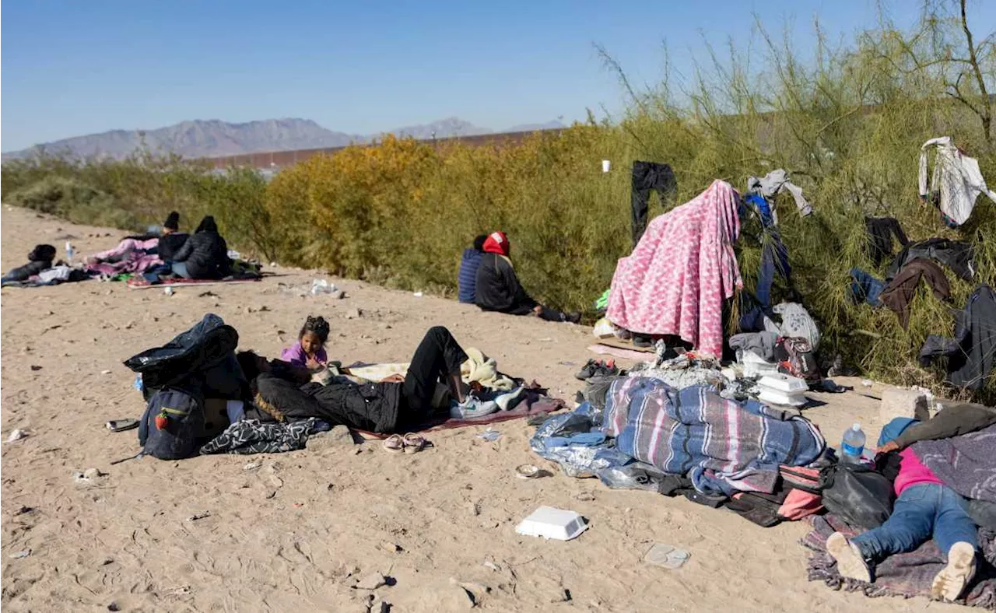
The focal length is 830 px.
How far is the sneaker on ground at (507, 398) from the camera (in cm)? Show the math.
Opposite edges: (494, 401), (524, 388)
Physical span ≈ 24.6 cm
Apparent span = √((524 - 494)² + (401 - 388)²) = 33 px
Distance = focal length · physical span / apparent span = 830 · 24.6 / 33 = 618.7 cm
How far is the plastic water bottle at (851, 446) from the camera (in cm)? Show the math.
Opposite edges: (857, 423), (849, 462)
Physical span ≈ 22.1 cm
Apparent span = √((857 - 849)² + (462 - 423)²) = 40 px
Distance = focal length · physical span / apparent span = 830 · 22.1 / 40 = 458.6 cm
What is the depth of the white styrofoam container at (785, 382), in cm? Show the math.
Opposite edges: (758, 379), (808, 389)
Physical span ≈ 38.4 cm
Apparent span = √((808 - 758)² + (389 - 379)²) = 51 px
Distance = focal length · physical span / apparent span = 830 · 38.4 / 51 = 624.9 cm
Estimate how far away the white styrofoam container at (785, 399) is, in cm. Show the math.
Opposite edges: (757, 395), (807, 402)
Physical span ≈ 38.0 cm
Apparent span = √((807 - 757)² + (402 - 395)²) = 50 px
Distance = focal length · physical span / apparent span = 830 · 38.0 / 50 = 630.8 cm
